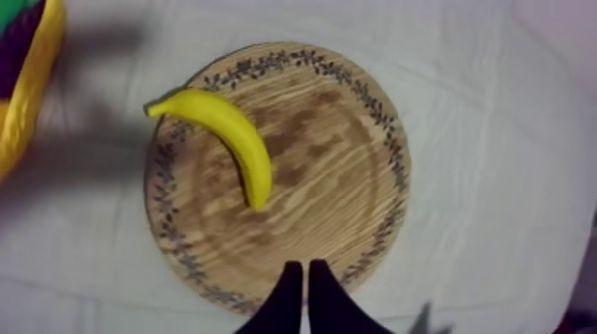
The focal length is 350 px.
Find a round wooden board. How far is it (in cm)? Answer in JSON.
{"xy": [318, 108], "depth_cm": 37.6}
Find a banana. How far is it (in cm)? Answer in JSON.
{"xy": [200, 107], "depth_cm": 31.6}
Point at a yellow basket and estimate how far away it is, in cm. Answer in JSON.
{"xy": [19, 109], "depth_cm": 19.4}
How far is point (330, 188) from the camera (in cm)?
39.5
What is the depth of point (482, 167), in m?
0.49
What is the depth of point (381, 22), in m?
0.40
